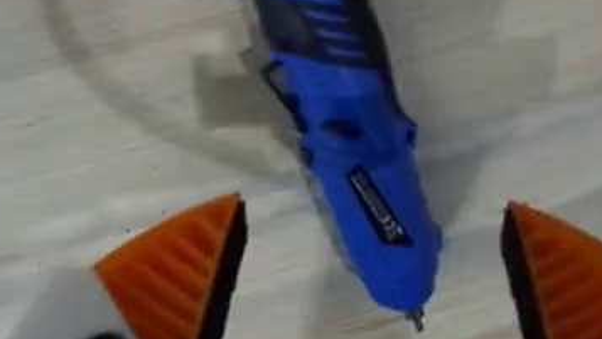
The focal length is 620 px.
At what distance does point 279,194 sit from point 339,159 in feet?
0.20

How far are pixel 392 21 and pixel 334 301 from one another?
0.16 m

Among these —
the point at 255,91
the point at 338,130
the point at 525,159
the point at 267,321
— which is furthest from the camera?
the point at 267,321

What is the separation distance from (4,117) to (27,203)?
0.04 metres

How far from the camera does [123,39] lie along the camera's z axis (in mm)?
286

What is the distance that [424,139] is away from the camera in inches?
12.64

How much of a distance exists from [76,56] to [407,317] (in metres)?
0.23

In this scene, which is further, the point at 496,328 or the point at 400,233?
the point at 496,328

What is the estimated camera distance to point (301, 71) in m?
0.26

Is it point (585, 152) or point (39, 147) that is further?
point (585, 152)

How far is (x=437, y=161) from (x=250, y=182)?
3.94 inches

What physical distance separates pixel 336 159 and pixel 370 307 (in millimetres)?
126

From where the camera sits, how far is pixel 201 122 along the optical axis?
305mm

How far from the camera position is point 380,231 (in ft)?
0.95

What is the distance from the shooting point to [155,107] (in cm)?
29.9

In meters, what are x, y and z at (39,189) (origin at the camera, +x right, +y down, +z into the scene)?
(-0.125, 0.010, 0.311)

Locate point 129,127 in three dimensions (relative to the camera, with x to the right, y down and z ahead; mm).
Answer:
(-81, -20, 303)

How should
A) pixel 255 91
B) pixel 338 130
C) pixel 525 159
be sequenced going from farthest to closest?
1. pixel 525 159
2. pixel 255 91
3. pixel 338 130

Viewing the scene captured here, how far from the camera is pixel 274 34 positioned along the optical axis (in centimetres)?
26.2

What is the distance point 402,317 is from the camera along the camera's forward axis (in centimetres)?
36.9

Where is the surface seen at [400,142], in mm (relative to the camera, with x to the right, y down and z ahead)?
(46, -12, 279)

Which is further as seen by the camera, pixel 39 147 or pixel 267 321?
pixel 267 321

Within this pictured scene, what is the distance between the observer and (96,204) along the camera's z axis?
31.7cm
